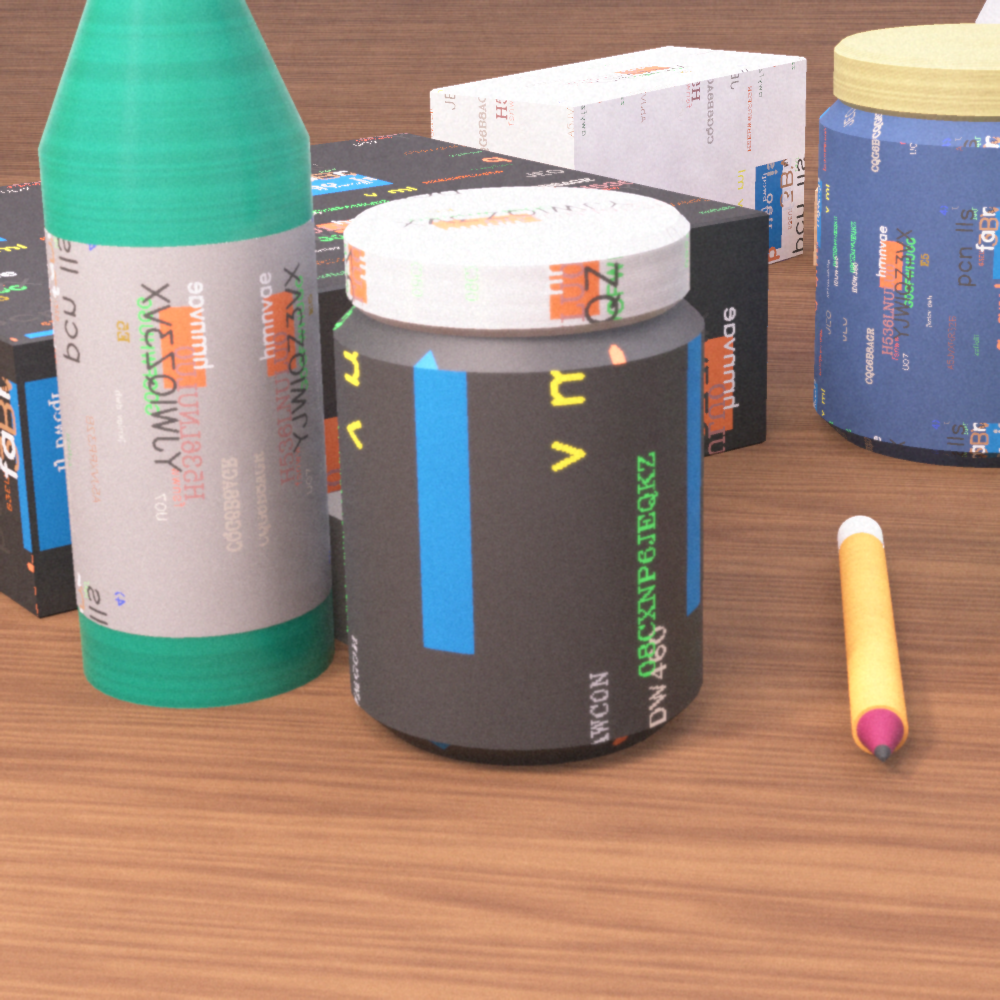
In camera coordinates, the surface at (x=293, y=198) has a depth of 431 mm.
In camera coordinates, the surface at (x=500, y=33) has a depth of 1480 mm.
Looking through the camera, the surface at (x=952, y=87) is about 552 mm away.
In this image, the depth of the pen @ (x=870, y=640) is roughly 446 mm.
